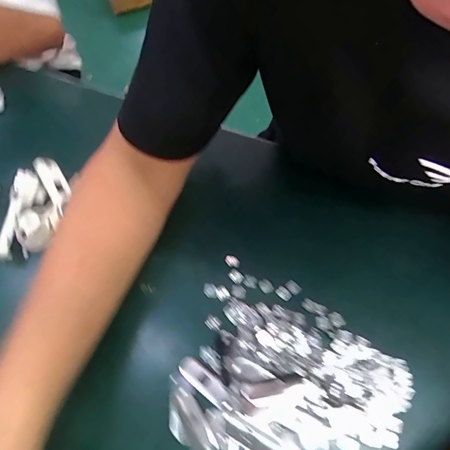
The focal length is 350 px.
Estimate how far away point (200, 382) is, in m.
0.29
